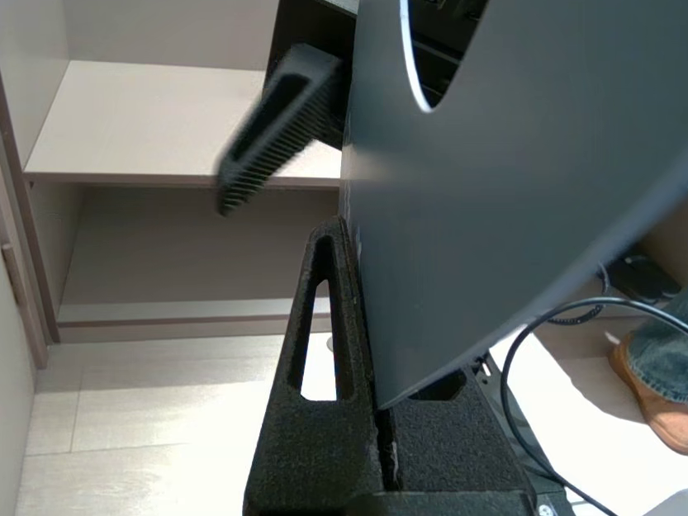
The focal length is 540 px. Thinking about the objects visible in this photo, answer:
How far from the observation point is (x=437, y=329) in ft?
0.224

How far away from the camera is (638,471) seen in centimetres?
112.3

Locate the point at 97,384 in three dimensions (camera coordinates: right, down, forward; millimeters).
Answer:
(-494, 252, 1035)

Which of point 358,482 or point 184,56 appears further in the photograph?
point 184,56

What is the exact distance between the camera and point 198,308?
1217mm

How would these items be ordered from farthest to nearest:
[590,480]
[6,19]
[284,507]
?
[590,480]
[6,19]
[284,507]

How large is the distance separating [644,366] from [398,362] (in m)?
1.322

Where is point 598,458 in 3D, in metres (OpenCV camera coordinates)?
(0.510, 0.405, 1.119)

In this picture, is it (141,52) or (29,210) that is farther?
(141,52)

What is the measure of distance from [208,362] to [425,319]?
45.51 inches

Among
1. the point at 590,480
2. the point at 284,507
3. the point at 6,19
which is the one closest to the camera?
the point at 284,507

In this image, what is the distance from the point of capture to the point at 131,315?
44.48 inches

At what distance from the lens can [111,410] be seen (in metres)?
1.006

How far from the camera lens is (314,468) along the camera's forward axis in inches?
2.84

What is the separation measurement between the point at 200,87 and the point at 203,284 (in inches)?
18.03

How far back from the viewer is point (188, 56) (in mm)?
1244

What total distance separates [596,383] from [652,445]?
16.2 cm

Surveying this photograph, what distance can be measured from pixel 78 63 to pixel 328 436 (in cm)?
132.7

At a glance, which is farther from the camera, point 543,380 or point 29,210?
point 543,380

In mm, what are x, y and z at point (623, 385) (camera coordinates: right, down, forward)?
(650, 298, 1305)

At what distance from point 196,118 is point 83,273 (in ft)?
1.442

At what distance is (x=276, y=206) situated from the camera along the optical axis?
5.230 ft

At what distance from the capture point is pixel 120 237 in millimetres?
1300
